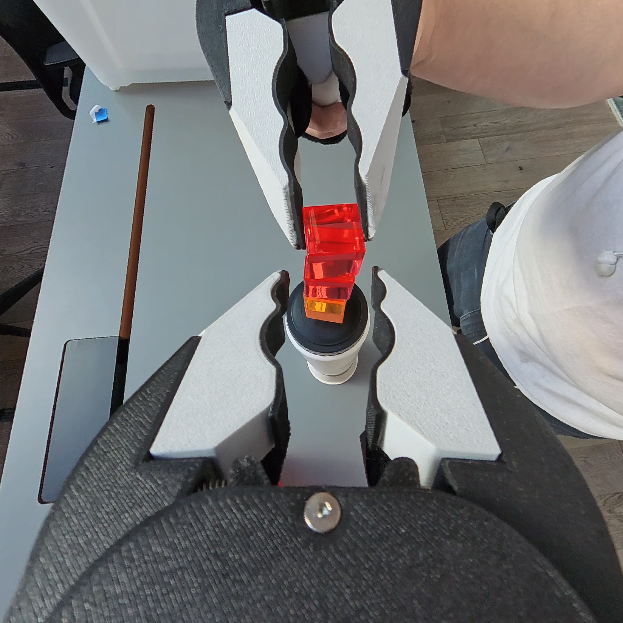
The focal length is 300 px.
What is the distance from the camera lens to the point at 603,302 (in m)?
0.23

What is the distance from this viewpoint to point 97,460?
2.61 inches

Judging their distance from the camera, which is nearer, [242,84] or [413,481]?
[413,481]

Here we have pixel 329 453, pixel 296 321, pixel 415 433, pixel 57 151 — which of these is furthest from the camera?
pixel 57 151

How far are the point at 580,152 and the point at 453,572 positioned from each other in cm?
212.9

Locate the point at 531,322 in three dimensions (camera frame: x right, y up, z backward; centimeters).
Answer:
(24.7, -1.2, -32.3)

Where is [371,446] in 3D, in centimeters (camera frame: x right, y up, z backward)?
(9.9, -21.7, -49.5)

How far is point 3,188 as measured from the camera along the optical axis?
5.290 feet

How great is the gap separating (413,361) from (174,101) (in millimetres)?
867

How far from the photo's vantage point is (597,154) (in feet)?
0.88

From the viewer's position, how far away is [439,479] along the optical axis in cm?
6.3

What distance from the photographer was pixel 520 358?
1.243 ft

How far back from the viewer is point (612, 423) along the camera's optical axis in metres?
0.32

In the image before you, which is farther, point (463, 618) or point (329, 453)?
point (329, 453)

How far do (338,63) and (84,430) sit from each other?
2.083ft

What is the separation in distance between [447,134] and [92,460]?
6.259ft

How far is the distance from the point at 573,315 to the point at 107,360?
670 mm

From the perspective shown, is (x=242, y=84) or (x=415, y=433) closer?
(x=415, y=433)

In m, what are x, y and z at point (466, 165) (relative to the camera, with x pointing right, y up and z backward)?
(0.796, 0.742, -1.468)

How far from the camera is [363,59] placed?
0.12 meters

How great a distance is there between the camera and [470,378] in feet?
0.25

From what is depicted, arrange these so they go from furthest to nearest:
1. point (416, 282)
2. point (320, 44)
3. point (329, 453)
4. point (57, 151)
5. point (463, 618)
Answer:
point (57, 151) → point (416, 282) → point (329, 453) → point (320, 44) → point (463, 618)

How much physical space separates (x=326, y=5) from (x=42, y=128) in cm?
228.1
